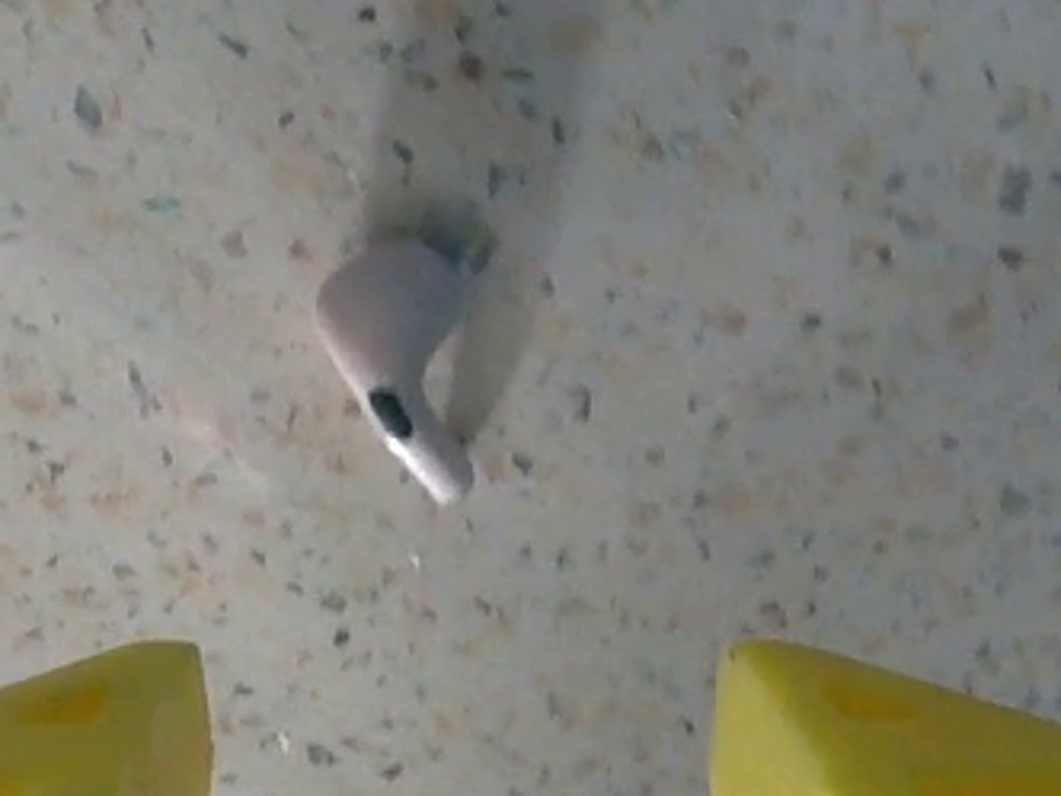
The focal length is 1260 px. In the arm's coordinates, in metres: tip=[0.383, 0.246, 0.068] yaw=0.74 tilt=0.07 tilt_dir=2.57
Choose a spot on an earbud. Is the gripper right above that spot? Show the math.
Earbud: at (394, 359)
Going straight down, the gripper lands at: (462, 356)
Gap right in the image ≈ -0.007 m
Gap up in the image ≈ 0.003 m
Image right, in the arm's axes = (cos(yaw), sin(yaw)) = (cos(0.74), sin(0.74)) = (0.738, 0.674)
Image up, in the arm's axes = (-sin(yaw), cos(yaw)) = (-0.674, 0.738)
Move = gap right × image right + gap up × image up = -0.007 × (0.738, 0.674) + 0.003 × (-0.674, 0.738) = (-0.007, -0.003) m
Target = tip + move = (0.383, 0.246) + (-0.007, -0.003) = (0.376, 0.243) m
Distance to move = √((-0.007)² + (-0.003)²) = 0.008 m
Lined up (within 0.02 m)? 0.008 < 0.02, so yes
